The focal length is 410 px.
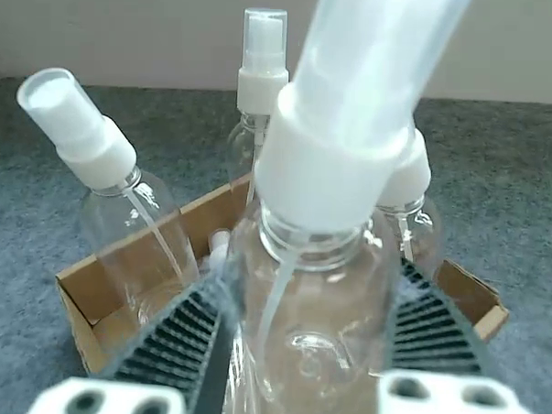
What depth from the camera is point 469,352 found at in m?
0.084

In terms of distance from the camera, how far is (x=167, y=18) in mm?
391

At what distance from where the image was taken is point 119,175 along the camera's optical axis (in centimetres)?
15.2

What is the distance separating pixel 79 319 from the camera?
0.675 feet

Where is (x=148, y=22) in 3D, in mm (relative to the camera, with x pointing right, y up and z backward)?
(-123, 178, -398)

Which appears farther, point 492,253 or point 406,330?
point 492,253

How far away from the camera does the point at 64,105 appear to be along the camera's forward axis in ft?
0.413

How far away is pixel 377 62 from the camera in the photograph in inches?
2.39

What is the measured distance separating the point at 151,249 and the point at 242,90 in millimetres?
79

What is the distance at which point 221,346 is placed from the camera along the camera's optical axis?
0.101 metres

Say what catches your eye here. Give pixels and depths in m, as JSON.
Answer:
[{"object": "box", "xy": [82, 304], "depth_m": 0.218}]

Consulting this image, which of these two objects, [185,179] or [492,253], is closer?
[492,253]

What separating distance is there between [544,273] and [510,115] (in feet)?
0.560

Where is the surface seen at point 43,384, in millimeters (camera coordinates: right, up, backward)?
(-118, -90, -208)

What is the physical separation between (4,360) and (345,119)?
238 mm

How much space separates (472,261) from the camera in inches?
9.69

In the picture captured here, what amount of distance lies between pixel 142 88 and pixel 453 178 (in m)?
0.329

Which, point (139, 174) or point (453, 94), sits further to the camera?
point (453, 94)
